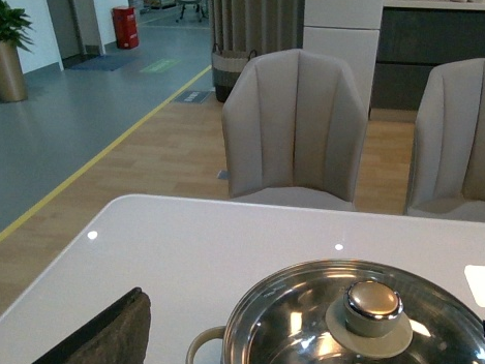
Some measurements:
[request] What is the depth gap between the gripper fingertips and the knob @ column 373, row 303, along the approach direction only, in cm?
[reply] 16.8
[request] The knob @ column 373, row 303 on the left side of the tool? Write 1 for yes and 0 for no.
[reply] 0
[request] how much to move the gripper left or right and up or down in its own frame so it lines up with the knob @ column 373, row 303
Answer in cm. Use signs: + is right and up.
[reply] 6.5, -15.0
